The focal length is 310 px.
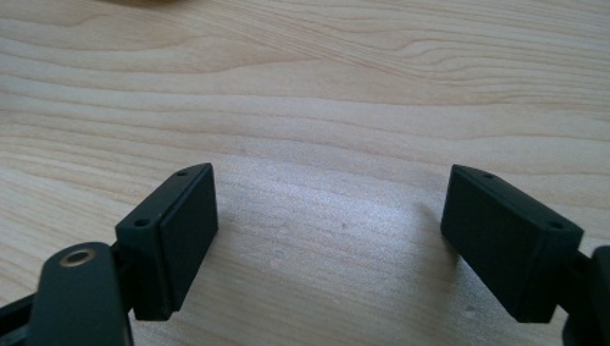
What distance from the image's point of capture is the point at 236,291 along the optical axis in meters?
0.09

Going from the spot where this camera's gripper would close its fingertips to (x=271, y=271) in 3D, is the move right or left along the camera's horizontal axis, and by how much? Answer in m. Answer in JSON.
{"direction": "left", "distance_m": 0.019}

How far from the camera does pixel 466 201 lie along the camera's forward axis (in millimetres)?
80

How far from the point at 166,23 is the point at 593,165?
0.619 feet

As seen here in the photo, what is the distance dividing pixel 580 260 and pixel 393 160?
0.06 meters

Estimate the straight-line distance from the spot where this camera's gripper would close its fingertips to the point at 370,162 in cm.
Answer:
1.8

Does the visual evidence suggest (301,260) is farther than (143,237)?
Yes

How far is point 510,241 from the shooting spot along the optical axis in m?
0.07

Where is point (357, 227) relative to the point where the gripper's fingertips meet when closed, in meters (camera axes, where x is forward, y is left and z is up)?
(-0.010, -0.009, -0.011)

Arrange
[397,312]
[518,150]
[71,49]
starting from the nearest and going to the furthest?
[397,312], [518,150], [71,49]

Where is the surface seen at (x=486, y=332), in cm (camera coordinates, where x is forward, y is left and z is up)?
(8.8, -5.2, -4.5)

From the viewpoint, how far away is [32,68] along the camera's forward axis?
0.444ft

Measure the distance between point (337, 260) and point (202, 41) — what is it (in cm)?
11.4

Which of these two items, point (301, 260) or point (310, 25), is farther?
point (310, 25)

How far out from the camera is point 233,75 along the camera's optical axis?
13.3 centimetres

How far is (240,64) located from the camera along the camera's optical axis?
0.14m

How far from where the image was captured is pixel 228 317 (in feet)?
0.29

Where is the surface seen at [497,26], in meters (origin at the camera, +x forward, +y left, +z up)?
(0.150, -0.093, 0.070)

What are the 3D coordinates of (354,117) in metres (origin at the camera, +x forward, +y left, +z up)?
(0.123, -0.020, 0.022)

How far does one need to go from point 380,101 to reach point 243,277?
0.278 feet

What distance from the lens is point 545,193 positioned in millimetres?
108

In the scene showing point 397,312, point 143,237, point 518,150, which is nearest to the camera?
point 143,237

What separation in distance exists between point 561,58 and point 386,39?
0.08 m

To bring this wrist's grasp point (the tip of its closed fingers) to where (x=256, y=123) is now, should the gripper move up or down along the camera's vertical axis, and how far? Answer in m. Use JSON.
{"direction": "up", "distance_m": 0.026}

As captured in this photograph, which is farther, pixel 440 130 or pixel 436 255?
pixel 440 130

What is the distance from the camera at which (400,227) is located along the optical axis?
4.04 inches

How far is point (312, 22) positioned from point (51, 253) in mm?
139
